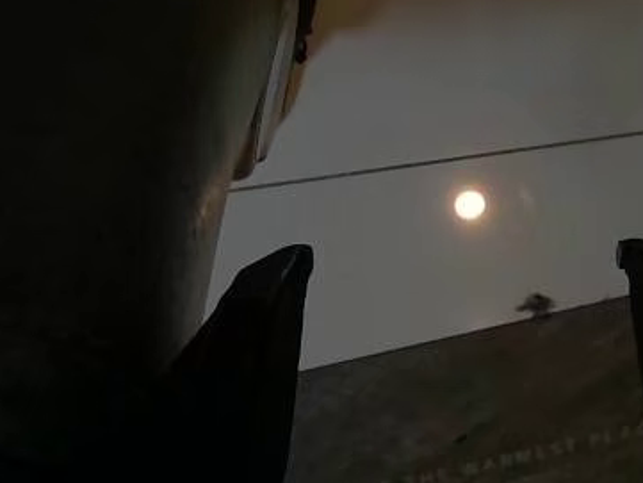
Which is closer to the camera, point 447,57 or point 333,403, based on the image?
point 447,57

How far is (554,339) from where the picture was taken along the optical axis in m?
0.71

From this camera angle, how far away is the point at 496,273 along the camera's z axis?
674 mm

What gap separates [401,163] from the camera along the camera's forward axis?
0.62 meters

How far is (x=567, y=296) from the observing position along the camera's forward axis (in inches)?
26.88

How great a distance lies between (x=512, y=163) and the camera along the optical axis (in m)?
0.62

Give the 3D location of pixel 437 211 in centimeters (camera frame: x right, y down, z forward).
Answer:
(10.6, -2.9, 64.5)

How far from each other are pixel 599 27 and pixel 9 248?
1.871 ft

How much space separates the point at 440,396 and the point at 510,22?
15.10 inches

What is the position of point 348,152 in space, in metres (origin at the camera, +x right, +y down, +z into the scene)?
(0.024, -0.079, 0.622)

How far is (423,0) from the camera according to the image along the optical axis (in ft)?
1.82

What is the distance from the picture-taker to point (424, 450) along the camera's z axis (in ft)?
2.54

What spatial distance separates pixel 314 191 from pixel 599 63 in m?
0.27

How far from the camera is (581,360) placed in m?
0.72

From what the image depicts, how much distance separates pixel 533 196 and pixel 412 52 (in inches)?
6.93

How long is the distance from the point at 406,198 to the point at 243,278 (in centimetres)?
56.2

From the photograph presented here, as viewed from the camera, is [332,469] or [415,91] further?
[332,469]

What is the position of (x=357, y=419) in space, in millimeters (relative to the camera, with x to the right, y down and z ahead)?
(39, 180, 759)

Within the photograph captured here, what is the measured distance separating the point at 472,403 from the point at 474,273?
15.3 cm

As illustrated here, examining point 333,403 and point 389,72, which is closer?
point 389,72

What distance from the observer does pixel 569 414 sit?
74.7 centimetres
